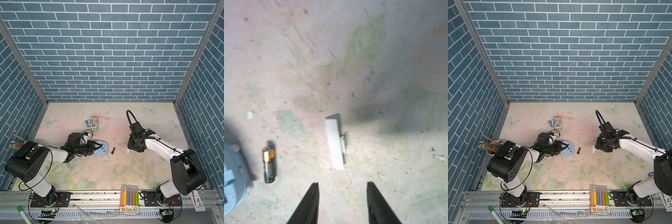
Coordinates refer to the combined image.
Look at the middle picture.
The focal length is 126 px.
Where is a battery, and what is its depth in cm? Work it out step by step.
Position in the image: (269, 164)
Edges: (268, 146), (270, 183)
Apparent span = √((270 − 268)² + (183 − 146)²) = 37 px
Real span ≈ 5.1 cm
Distance = focal length × real span ÷ apparent span = 126 × 5.1 ÷ 37 = 17.4 cm
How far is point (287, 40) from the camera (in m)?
0.135
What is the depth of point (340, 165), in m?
0.151
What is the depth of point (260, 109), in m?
0.166
